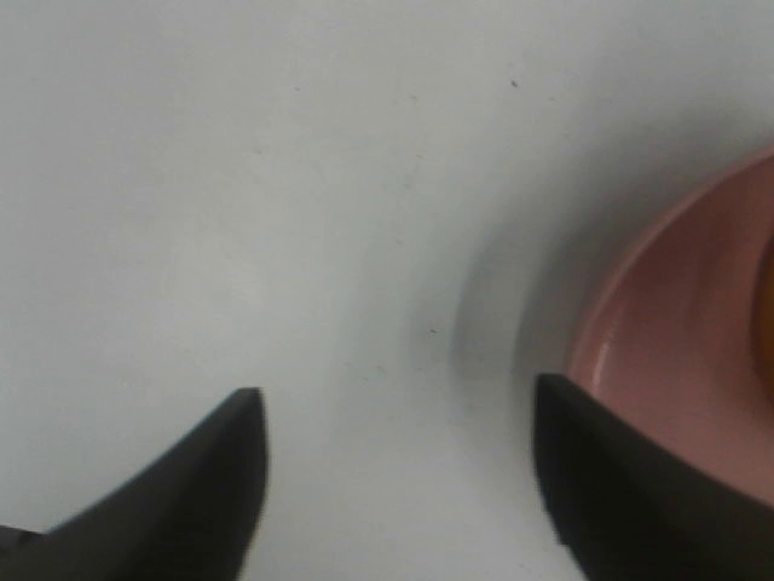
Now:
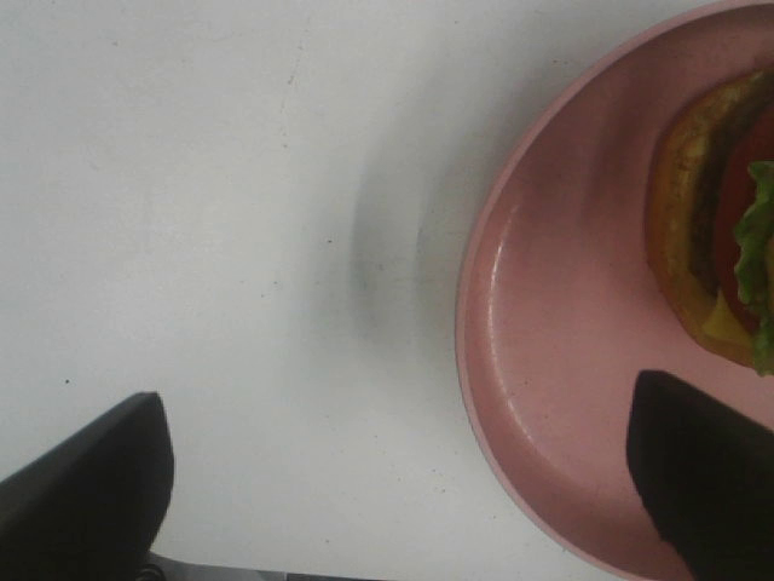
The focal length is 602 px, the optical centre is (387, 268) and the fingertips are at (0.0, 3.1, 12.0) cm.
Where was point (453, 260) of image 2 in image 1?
[554, 356]
